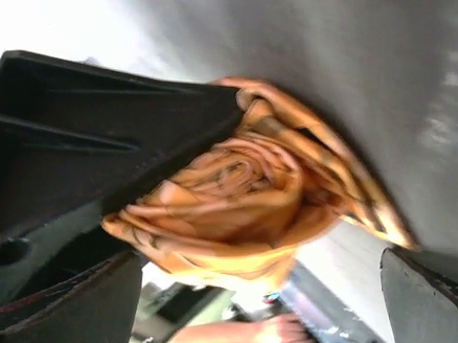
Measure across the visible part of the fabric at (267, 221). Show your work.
True span ≈ 5.6 cm
Edge pixels: (216, 284), (338, 137)
Apparent span = √((338 - 216)² + (284 - 137)²) = 191 px
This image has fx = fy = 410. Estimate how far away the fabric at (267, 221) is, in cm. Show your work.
Depth = focal length × true span / apparent span = 410 × 5.6 / 191 = 12.0 cm
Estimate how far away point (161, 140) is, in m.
0.120
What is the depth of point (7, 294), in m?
0.120
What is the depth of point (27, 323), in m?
0.080
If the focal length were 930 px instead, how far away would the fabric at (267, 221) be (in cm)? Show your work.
Depth = focal length × true span / apparent span = 930 × 5.6 / 191 = 27.3 cm
